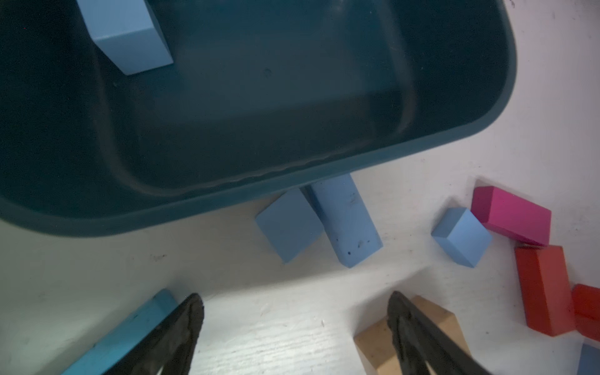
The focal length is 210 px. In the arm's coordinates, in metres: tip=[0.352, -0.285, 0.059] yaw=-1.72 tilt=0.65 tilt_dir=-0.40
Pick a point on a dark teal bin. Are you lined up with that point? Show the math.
Dark teal bin: pixel (301, 91)
Spot straight below the gripper: (284, 276)
Error right in the image ≈ 0.012 m
Error up in the image ≈ 0.121 m
Image right, in the arm's axes = (cos(yaw), sin(yaw)) = (cos(-1.72), sin(-1.72)) = (-0.149, -0.989)
Image up, in the arm's axes = (-sin(yaw), cos(yaw)) = (0.989, -0.149)
Move = error right · image right + error up · image up = 0.012 · (-0.149, -0.989) + 0.121 · (0.989, -0.149) = (0.118, -0.030) m
Target = tip + move = (0.352, -0.285) + (0.118, -0.030) = (0.470, -0.315) m
Length of the move = √(0.118² + (-0.030)²) = 0.122 m
Lined up (within 0.02 m)? 0.122 ≥ 0.02, so no
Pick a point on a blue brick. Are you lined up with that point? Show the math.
Blue brick: pixel (340, 208)
Spot straight below the gripper: (284, 276)
Error right in the image ≈ 0.035 m
Error up in the image ≈ 0.041 m
Image right, in the arm's axes = (cos(yaw), sin(yaw)) = (cos(-1.72), sin(-1.72)) = (-0.149, -0.989)
Image up, in the arm's axes = (-sin(yaw), cos(yaw)) = (0.989, -0.149)
Move = error right · image right + error up · image up = 0.035 · (-0.149, -0.989) + 0.041 · (0.989, -0.149) = (0.035, -0.041) m
Target = tip + move = (0.352, -0.285) + (0.035, -0.041) = (0.387, -0.326) m
Length of the move = √(0.035² + (-0.041)²) = 0.054 m
Lined up (within 0.02 m)? 0.054 ≥ 0.02, so no
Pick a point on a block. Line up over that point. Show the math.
Block: pixel (507, 214)
Spot straight below the gripper: (284, 276)
Error right in the image ≈ 0.172 m
Error up in the image ≈ 0.038 m
Image right, in the arm's axes = (cos(yaw), sin(yaw)) = (cos(-1.72), sin(-1.72)) = (-0.149, -0.989)
Image up, in the arm's axes = (-sin(yaw), cos(yaw)) = (0.989, -0.149)
Move = error right · image right + error up · image up = 0.172 · (-0.149, -0.989) + 0.038 · (0.989, -0.149) = (0.012, -0.176) m
Target = tip + move = (0.352, -0.285) + (0.012, -0.176) = (0.364, -0.461) m
Length of the move = √(0.012² + (-0.176)²) = 0.176 m
Lined up before moving (within 0.02 m)? 0.176 ≥ 0.02, so no
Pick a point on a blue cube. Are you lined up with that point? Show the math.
Blue cube: pixel (288, 222)
Spot straight below the gripper: (284, 276)
Error right in the image ≈ -0.001 m
Error up in the image ≈ 0.033 m
Image right, in the arm's axes = (cos(yaw), sin(yaw)) = (cos(-1.72), sin(-1.72)) = (-0.149, -0.989)
Image up, in the arm's axes = (-sin(yaw), cos(yaw)) = (0.989, -0.149)
Move = error right · image right + error up · image up = -0.001 · (-0.149, -0.989) + 0.033 · (0.989, -0.149) = (0.033, -0.004) m
Target = tip + move = (0.352, -0.285) + (0.033, -0.004) = (0.385, -0.289) m
Length of the move = √(0.033² + (-0.004)²) = 0.033 m
Lined up (within 0.02 m)? 0.033 ≥ 0.02, so no
